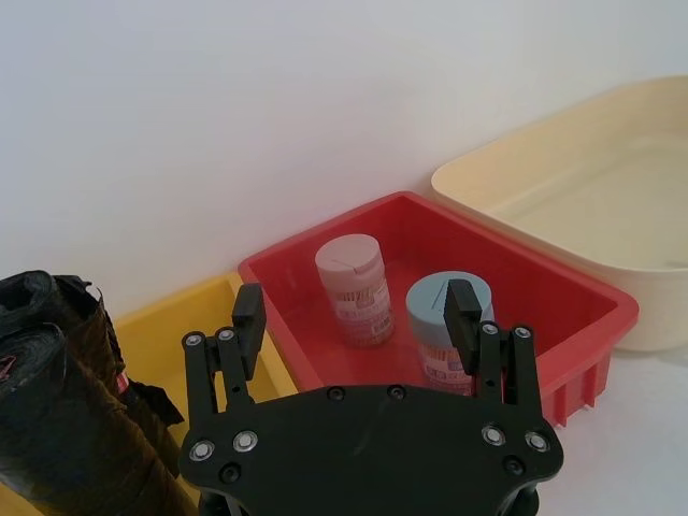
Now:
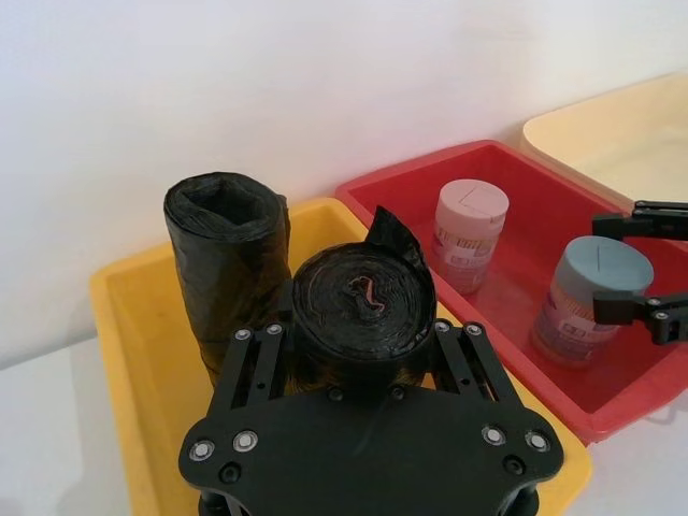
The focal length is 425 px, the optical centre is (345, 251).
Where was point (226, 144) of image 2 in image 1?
[130, 242]
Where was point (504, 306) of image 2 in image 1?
[409, 355]
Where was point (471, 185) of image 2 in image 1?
[349, 240]
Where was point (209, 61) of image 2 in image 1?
[94, 181]
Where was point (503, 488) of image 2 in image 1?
on the gripper
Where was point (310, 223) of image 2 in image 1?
[212, 298]
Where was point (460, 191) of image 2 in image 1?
[335, 248]
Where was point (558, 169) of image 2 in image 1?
[455, 208]
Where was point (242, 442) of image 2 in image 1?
on the gripper
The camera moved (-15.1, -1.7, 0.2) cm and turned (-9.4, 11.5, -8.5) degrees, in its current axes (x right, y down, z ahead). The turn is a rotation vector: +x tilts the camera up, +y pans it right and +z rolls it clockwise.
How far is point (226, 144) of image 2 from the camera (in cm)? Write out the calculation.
Match in image 1: (130, 242)
Lens distortion: small
Without the rotation = (130, 242) rotated by (9.4, -11.5, 8.5) degrees = (12, 121)
Shift in x = 12 - 226 = -214 px
Pixels from centre = 12 - 345 = -333 px
Depth = (focal length * move right - pixels from centre * move ahead) / shift = (425 * (-15.1) - (-333) * 0.2) / (-214) = (-6417.5 - (-66.6)) / (-214) = -6350.9 / (-214) = 29.7 cm
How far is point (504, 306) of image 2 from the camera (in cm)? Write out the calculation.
Match in image 1: (409, 355)
Lens distortion: small
Without the rotation = (409, 355) rotated by (9.4, -11.5, 8.5) degrees = (312, 285)
Shift in x = 312 - 504 = -192 px
Pixels from centre = 312 - 345 = -33 px
Depth = (focal length * move right - pixels from centre * move ahead) / shift = (425 * (-15.1) - (-33) * 0.2) / (-192) = (-6417.5 - (-6.6)) / (-192) = -6410.9 / (-192) = 33.4 cm
